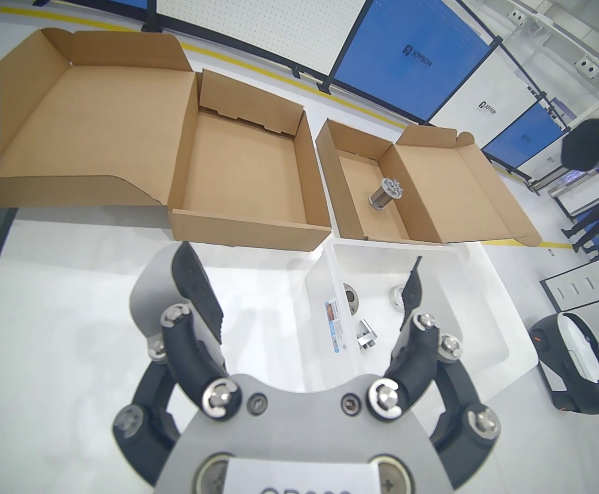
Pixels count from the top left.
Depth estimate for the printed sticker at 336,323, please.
It's roughly 26.4 centimetres from the lens.

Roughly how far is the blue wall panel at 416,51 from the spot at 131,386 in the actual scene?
I'd say 272.6 centimetres.

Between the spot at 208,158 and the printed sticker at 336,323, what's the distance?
I'd say 34.4 centimetres.

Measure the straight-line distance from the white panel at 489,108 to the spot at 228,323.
Just about 358.2 centimetres.

